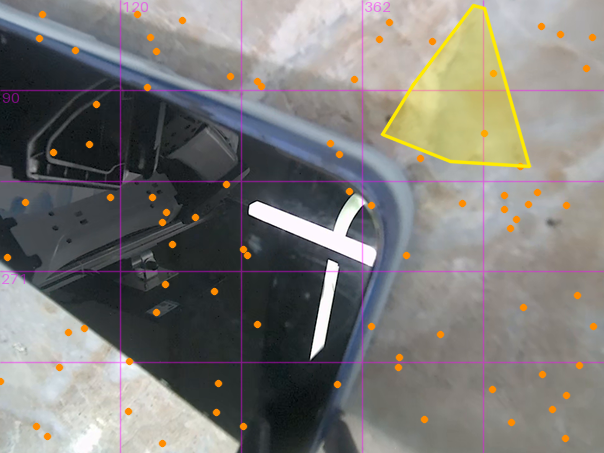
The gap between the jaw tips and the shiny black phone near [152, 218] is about 5.8 centimeters.
